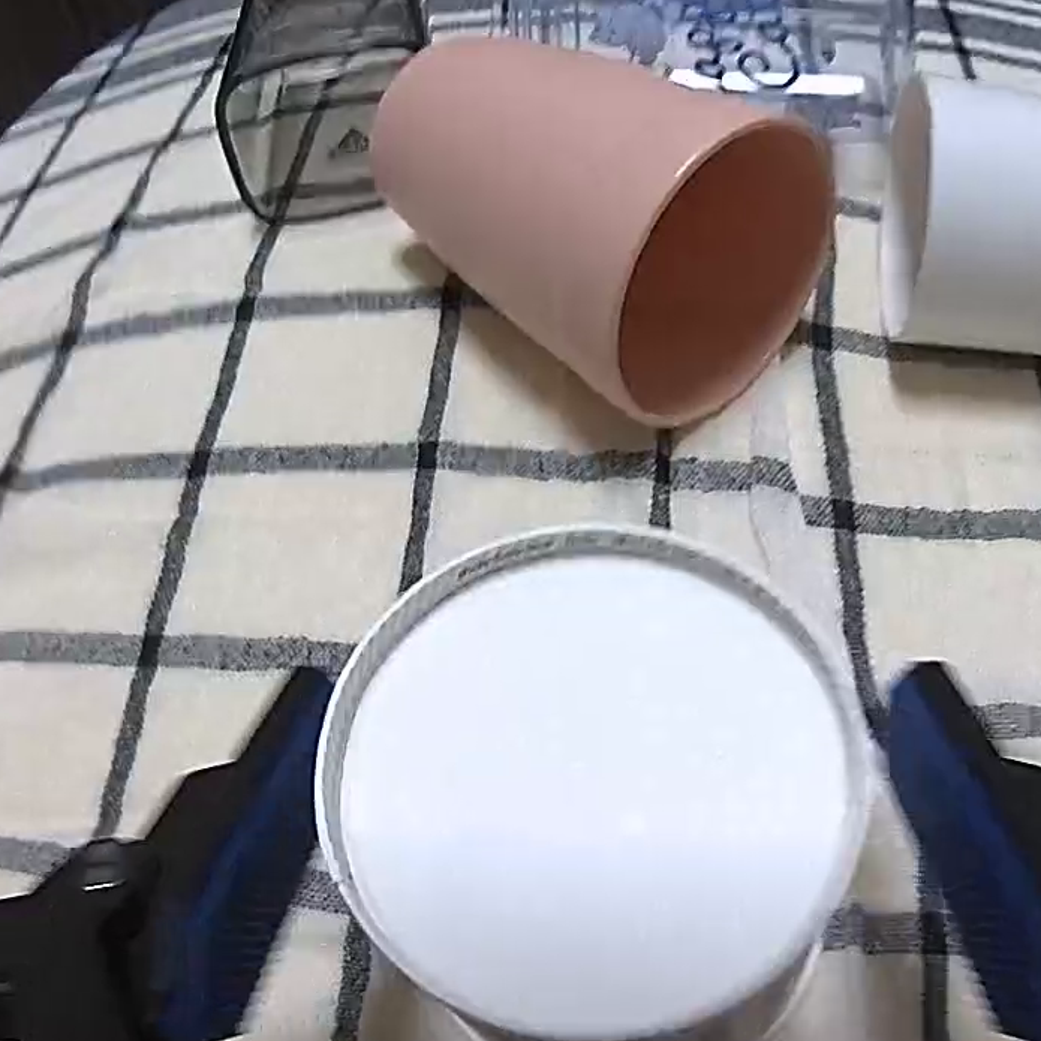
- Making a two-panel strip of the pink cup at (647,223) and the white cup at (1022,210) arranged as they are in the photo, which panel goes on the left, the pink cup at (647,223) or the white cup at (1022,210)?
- the pink cup
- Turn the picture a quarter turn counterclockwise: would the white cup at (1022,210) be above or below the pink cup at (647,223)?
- above
